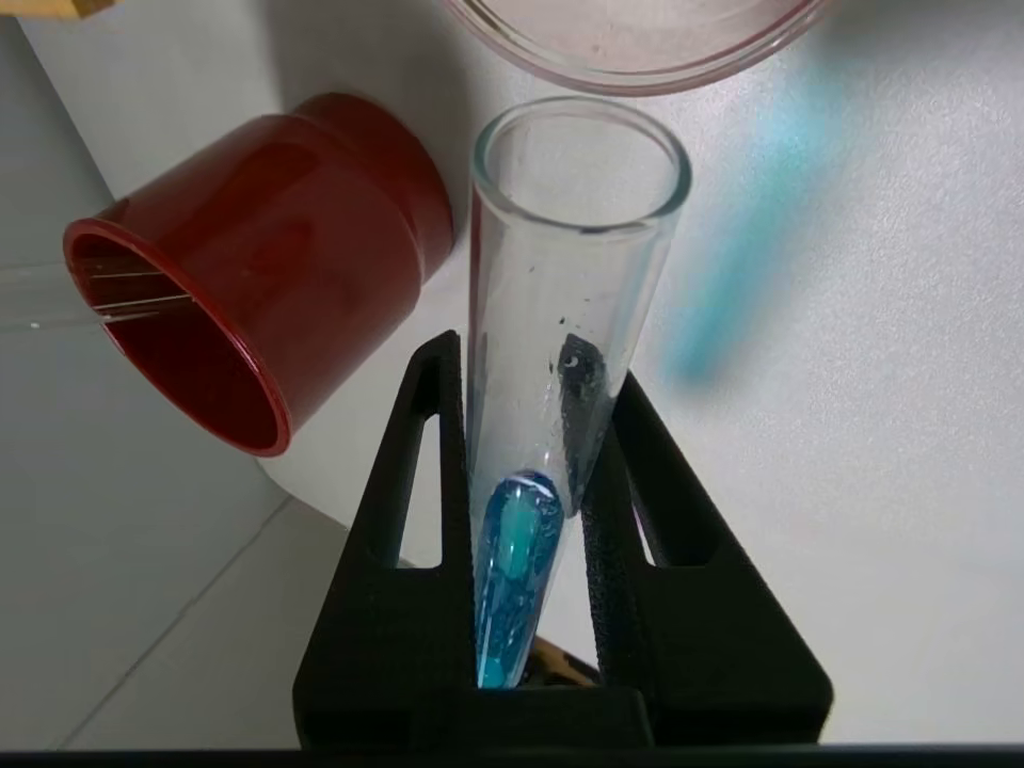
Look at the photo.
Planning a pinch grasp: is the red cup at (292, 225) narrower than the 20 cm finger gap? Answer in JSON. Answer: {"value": true}
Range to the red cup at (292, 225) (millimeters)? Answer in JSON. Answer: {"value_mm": 178}
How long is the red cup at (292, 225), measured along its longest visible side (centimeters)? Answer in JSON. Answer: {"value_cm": 11.2}
